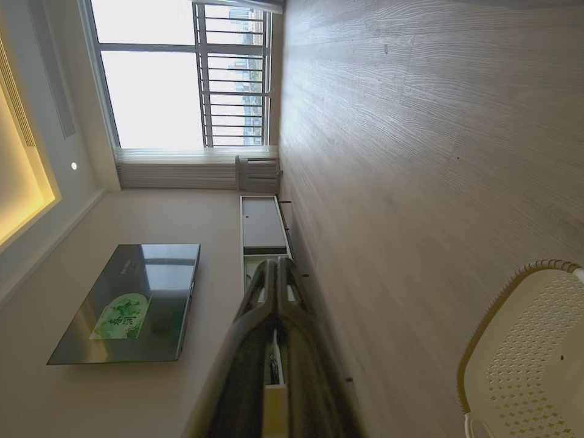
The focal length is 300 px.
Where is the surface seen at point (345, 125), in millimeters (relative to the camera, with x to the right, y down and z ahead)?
(250, -435, 1417)

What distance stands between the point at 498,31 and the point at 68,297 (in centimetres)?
276.1

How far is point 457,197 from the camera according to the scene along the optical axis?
706mm

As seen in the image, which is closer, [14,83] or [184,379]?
[184,379]

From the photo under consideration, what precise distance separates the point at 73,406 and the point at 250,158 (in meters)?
2.828

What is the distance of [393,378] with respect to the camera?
1052 millimetres

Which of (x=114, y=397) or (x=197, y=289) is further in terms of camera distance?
(x=197, y=289)

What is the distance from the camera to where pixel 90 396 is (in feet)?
5.031

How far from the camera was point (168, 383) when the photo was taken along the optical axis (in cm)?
162.6

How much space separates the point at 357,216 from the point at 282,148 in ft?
7.687

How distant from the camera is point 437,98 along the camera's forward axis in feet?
2.491

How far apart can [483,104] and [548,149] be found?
0.177 metres

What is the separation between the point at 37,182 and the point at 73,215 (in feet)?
1.720

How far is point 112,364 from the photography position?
170.0 cm

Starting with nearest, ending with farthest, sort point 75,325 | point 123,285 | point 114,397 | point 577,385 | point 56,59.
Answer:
point 577,385 → point 114,397 → point 75,325 → point 123,285 → point 56,59

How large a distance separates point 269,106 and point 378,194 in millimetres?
2936

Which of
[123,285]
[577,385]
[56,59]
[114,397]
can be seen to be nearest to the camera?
[577,385]

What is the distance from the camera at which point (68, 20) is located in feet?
10.413

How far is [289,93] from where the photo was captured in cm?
291.8

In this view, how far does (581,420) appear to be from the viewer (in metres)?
0.404

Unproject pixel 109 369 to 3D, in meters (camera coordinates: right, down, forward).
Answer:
(-1.060, 0.879, 1.672)

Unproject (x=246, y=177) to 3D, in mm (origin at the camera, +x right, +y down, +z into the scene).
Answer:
(-554, -506, 3641)

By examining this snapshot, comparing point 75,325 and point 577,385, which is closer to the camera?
point 577,385
